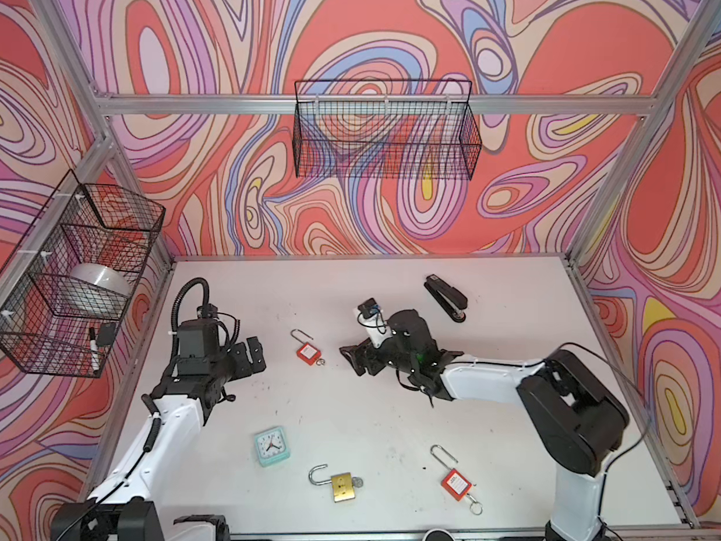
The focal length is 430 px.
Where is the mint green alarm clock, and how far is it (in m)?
(272, 449), 0.855 m
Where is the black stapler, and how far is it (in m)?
(454, 302), 1.081 m
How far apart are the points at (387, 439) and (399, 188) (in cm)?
63.1
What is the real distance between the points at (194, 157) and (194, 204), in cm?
14.1
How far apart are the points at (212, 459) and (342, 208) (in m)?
0.69
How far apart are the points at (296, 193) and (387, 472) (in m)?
0.71
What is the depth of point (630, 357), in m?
1.04
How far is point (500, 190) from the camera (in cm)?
112.7
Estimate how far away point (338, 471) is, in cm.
84.7
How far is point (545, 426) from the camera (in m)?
0.53
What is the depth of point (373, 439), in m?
0.90
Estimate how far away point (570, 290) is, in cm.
117.9
